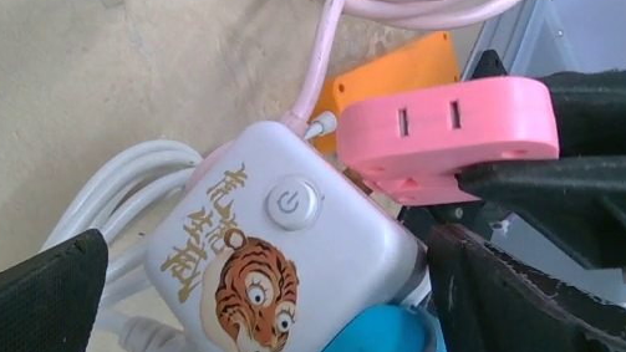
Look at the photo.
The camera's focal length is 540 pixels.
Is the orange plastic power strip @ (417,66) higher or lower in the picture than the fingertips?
higher

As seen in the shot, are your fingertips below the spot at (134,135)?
yes

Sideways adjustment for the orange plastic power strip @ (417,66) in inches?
right 3.9 inches

